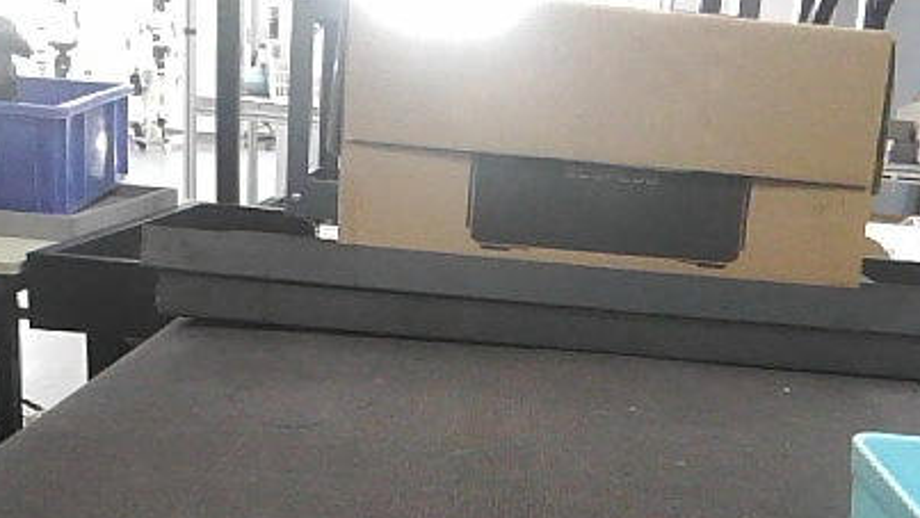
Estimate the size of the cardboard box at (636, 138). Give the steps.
Physical size ≈ 45.7 cm
Endpoints: (346, 115), (880, 159)
Size in the image = √((880 - 346)² + (159 - 115)²) = 536 px
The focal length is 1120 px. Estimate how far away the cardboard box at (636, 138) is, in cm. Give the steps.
Distance = focal length · physical size / size in the image = 1120 · 45.7 / 536 = 95.5 cm
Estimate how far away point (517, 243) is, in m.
0.98
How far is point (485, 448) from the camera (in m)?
0.72
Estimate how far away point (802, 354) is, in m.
0.97
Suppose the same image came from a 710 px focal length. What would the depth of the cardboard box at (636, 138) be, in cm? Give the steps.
Distance = focal length · physical size / size in the image = 710 · 45.7 / 536 = 60.5 cm
